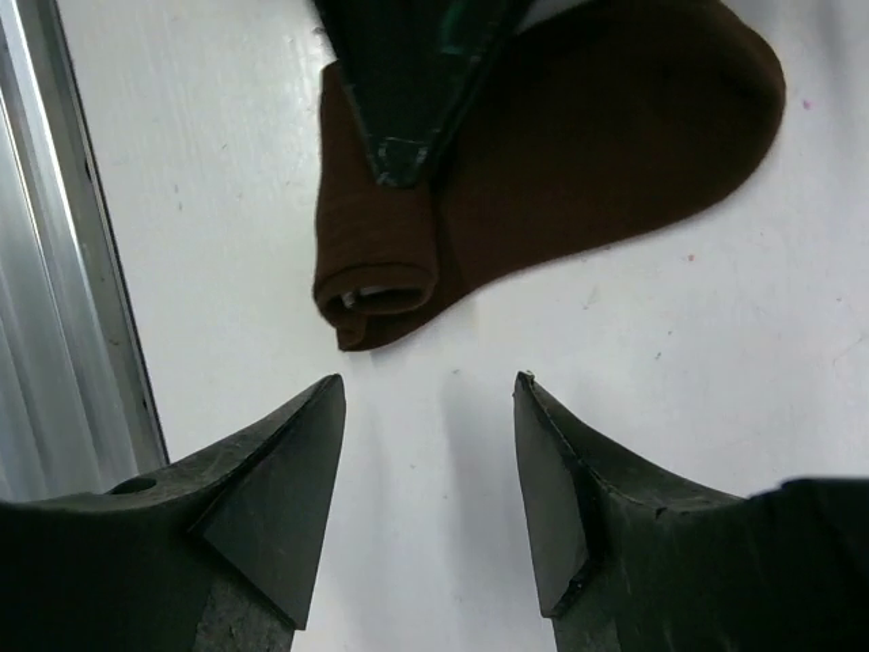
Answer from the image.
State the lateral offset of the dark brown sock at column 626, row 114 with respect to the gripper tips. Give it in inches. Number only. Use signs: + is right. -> 2.8
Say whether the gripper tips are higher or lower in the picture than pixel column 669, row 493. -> higher
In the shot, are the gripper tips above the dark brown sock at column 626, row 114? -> no
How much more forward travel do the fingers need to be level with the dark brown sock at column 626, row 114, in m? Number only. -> 0.105
